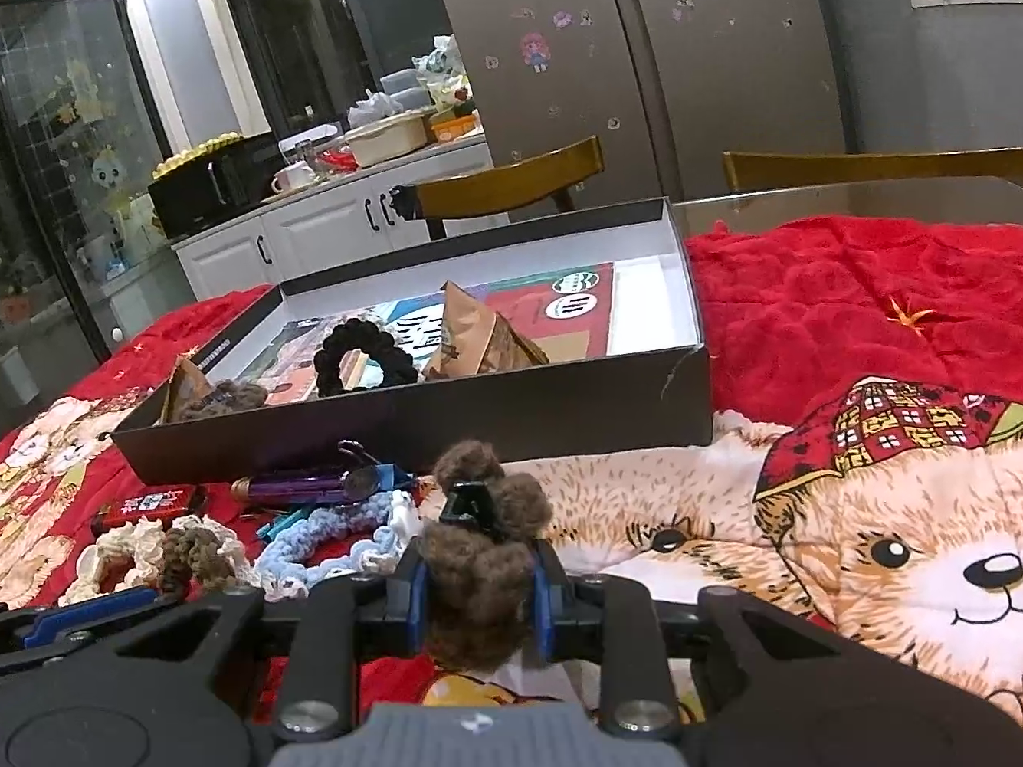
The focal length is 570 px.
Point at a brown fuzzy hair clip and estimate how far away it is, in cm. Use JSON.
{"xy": [483, 571], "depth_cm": 12.4}
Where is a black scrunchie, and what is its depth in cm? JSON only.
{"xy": [355, 333], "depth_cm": 28.8}
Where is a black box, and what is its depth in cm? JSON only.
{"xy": [644, 399], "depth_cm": 19.8}
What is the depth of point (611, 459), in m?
0.21
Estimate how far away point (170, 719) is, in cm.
5.0
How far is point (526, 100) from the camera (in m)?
1.25
